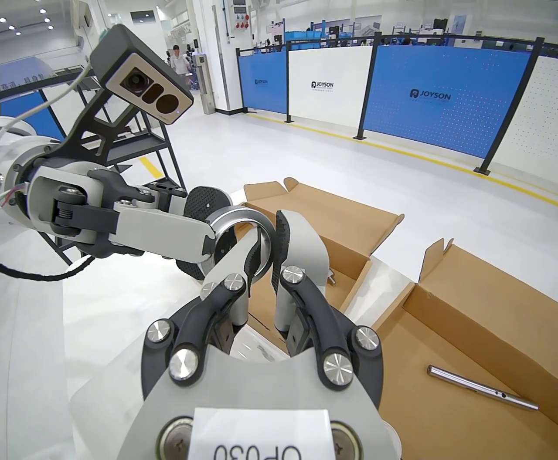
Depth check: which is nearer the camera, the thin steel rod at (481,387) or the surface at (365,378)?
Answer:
the surface at (365,378)
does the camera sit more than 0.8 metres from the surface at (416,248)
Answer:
yes
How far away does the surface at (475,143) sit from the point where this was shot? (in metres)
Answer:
~2.04 metres
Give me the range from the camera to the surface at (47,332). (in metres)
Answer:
~1.08 metres
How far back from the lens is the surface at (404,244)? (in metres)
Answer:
~1.39 metres
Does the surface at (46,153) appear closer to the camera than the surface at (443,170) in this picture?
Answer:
yes
